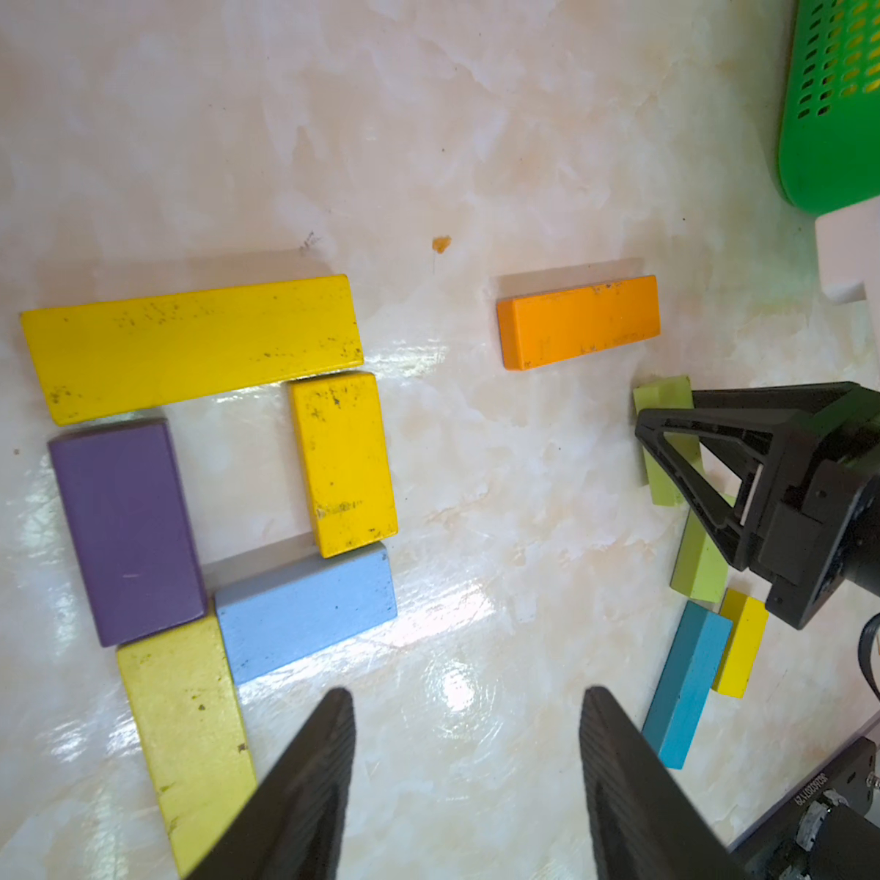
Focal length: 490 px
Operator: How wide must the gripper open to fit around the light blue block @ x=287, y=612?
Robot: Roughly 0.031 m.
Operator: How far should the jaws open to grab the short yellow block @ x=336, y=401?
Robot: Roughly 0.030 m.
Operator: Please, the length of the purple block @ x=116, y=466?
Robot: Roughly 0.060 m.
